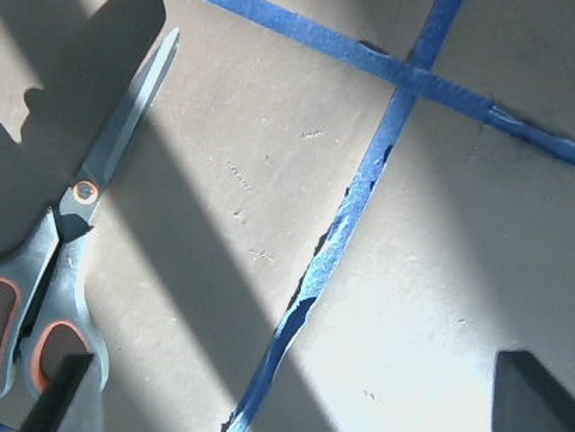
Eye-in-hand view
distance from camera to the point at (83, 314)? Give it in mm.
296 mm.

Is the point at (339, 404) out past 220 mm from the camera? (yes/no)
Yes.

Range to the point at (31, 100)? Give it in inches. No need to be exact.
11 in.

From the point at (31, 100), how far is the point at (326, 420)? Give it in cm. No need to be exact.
20 cm.

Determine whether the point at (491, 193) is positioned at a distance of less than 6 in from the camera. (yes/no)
No.

